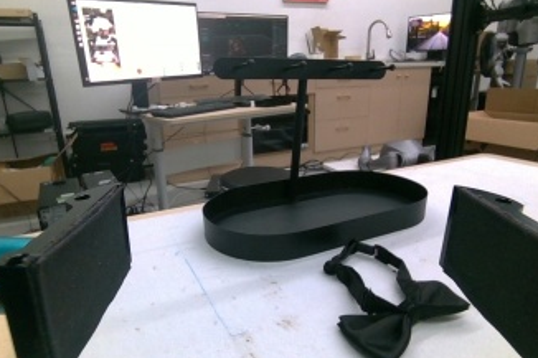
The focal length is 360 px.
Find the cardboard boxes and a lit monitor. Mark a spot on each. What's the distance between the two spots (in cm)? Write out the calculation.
Cardboard boxes: pixel (523, 124), depth ≈ 176.1 cm
Lit monitor: pixel (134, 40), depth ≈ 163.8 cm
Offset in the image plane ≈ 192.3 cm
Depth offset = 176.1 - 163.8 = 12.3 cm
Total distance = √(offset in the image plane² + depth offset²) = √(192.3² + 12.3²) = 192.7 cm
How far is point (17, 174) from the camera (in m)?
2.184
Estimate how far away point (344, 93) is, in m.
3.149
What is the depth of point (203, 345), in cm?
25.4
